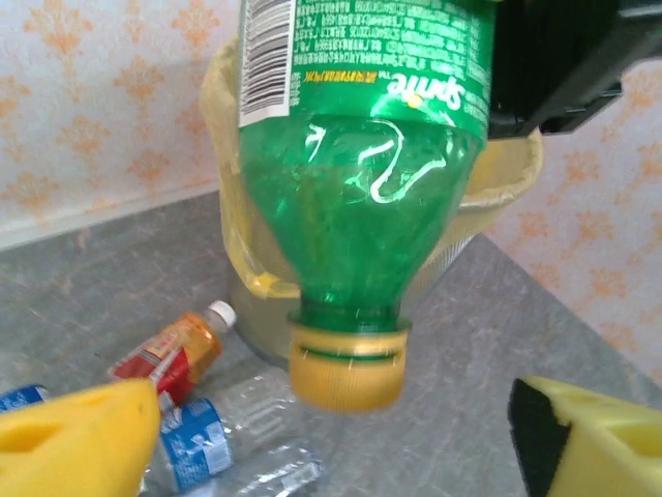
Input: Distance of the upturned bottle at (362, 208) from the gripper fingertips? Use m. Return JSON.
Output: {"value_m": 0.045}
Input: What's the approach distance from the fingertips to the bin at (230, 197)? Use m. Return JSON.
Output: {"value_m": 0.223}
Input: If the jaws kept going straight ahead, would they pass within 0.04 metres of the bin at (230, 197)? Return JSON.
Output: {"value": false}
